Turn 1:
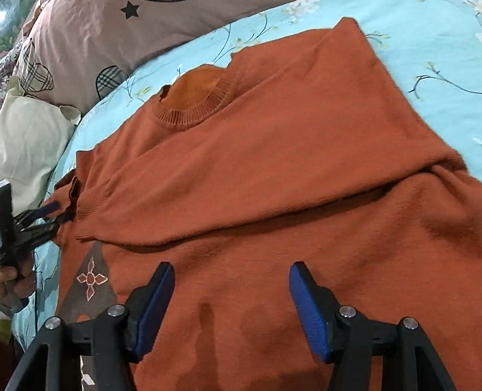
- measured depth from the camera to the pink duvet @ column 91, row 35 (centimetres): 34
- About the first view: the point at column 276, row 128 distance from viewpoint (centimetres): 20
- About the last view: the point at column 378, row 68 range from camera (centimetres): 16
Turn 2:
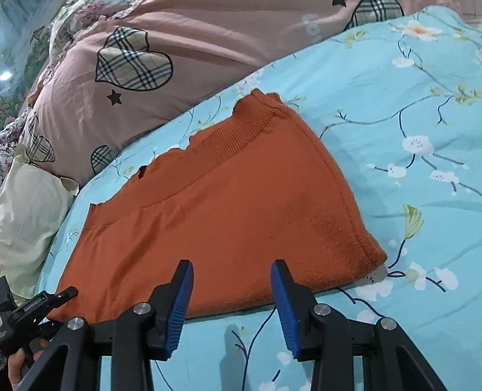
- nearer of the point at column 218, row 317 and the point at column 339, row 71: point at column 218, row 317
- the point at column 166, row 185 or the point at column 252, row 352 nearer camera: point at column 252, row 352
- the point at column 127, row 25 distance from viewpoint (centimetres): 37
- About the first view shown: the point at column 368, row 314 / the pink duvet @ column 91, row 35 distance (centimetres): 63
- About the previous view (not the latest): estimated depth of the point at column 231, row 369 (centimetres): 11
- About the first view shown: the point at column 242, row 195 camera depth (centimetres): 18
